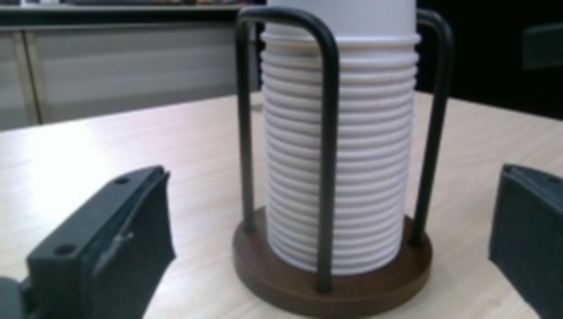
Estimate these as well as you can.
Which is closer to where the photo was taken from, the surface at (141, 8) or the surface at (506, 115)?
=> The surface at (506, 115).
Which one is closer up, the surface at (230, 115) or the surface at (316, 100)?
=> The surface at (316, 100).
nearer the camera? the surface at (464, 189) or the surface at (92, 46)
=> The surface at (464, 189).
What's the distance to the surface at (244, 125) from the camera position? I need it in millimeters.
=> 221 mm.
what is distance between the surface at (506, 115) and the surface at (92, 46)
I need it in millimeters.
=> 1374 mm.
